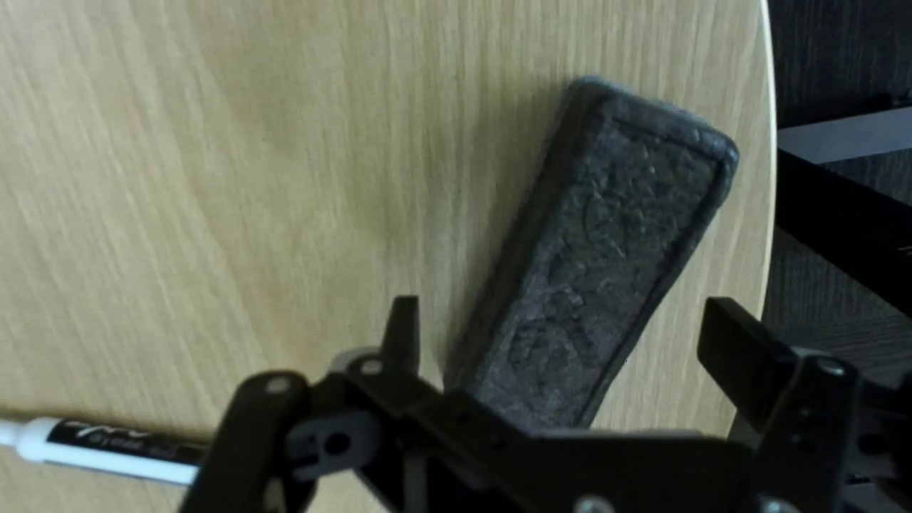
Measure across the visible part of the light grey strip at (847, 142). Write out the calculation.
Actual size ≈ 7.2 cm
Opposite edges: (843, 118), (850, 158)
Size in pixels = √((850 - 843)² + (158 - 118)²) = 41 px
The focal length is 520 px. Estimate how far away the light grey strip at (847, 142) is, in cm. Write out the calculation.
Distance = focal length × actual size / size in pixels = 520 × 7.2 / 41 = 91.3 cm
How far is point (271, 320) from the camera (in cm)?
20.0
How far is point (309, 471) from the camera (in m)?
0.112
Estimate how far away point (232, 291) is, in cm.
19.4
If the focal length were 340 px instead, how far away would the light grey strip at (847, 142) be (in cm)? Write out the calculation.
Distance = focal length × actual size / size in pixels = 340 × 7.2 / 41 = 59.7 cm
